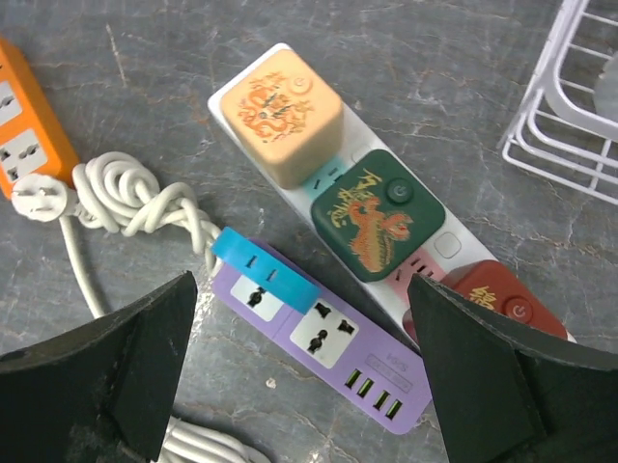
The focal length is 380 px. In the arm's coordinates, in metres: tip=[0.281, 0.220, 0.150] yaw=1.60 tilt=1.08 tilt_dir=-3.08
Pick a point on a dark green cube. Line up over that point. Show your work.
Dark green cube: at (377, 214)
Going straight down, the gripper lands at: (309, 291)
Error right in the image: about 0.036 m
Error up in the image: about 0.040 m
Image right, in the arm's axes = (cos(yaw), sin(yaw)) = (cos(1.60), sin(1.60)) = (-0.029, 1.000)
Image up, in the arm's axes = (-sin(yaw), cos(yaw)) = (-1.000, -0.029)
Move = error right * image right + error up * image up = 0.036 * (-0.029, 1.000) + 0.040 * (-1.000, -0.029) = (-0.041, 0.035) m
Target = tip + move = (0.281, 0.220) + (-0.041, 0.035) = (0.240, 0.255) m
Distance to move = sqrt((-0.041)^2 + 0.035^2) = 0.054 m
Lined up to begin with (within 0.02 m)? 0.054 >= 0.02, so no
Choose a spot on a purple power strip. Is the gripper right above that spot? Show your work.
Purple power strip: at (357, 357)
Going straight down, the gripper lands at: (309, 291)
Error right in the image: about 0.027 m
Error up in the image: about -0.038 m
Image right, in the arm's axes = (cos(yaw), sin(yaw)) = (cos(1.60), sin(1.60)) = (-0.029, 1.000)
Image up, in the arm's axes = (-sin(yaw), cos(yaw)) = (-1.000, -0.029)
Move = error right * image right + error up * image up = 0.027 * (-0.029, 1.000) + (-0.038) * (-1.000, -0.029) = (0.037, 0.028) m
Target = tip + move = (0.281, 0.220) + (0.037, 0.028) = (0.318, 0.248) m
Distance to move = sqrt(0.037^2 + 0.028^2) = 0.046 m
Lined up (within 0.02 m)? 0.046 >= 0.02, so no
